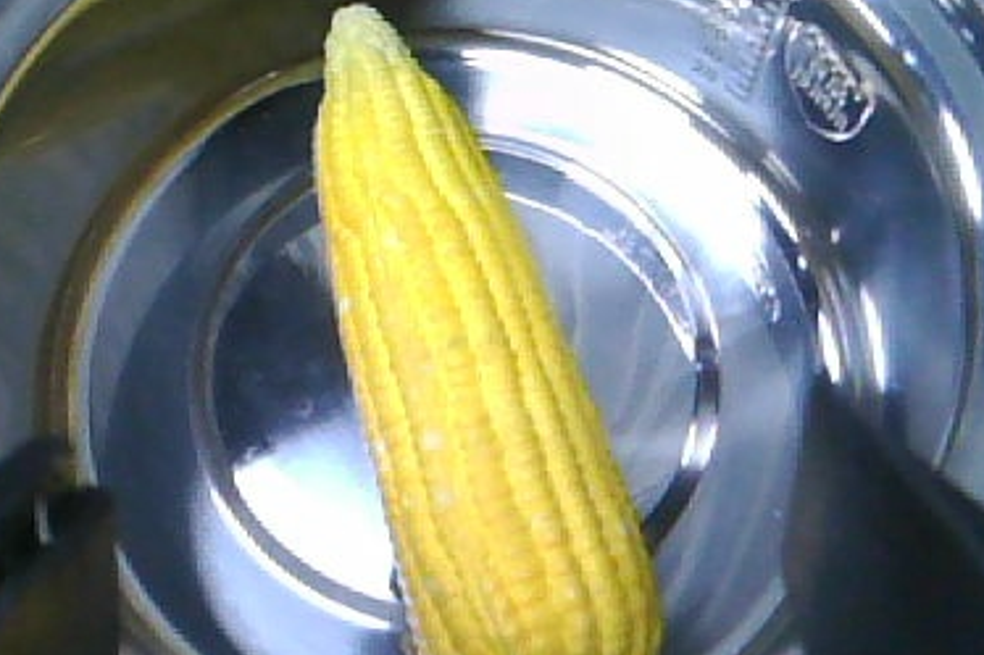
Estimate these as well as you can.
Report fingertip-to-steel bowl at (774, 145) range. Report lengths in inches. 8.6 inches.
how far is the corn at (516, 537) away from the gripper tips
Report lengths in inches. 5.7 inches.
